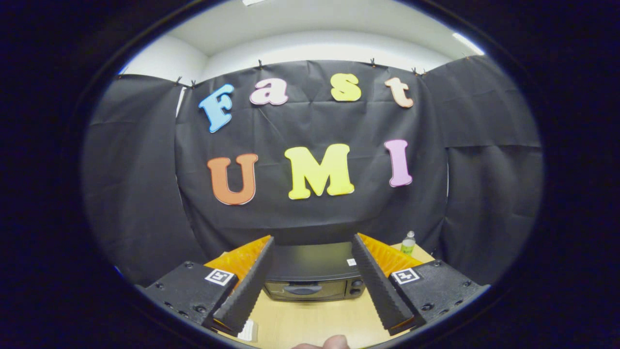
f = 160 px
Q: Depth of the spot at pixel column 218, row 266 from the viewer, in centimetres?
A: 7.5 centimetres
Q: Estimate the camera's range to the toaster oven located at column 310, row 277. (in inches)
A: 15.1 inches
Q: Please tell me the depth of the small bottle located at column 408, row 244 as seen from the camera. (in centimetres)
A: 55.5 centimetres
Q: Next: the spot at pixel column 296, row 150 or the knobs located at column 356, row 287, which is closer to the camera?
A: the knobs located at column 356, row 287
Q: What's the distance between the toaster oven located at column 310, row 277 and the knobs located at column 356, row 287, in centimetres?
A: 15.9 centimetres
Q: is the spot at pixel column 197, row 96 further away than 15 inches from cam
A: yes
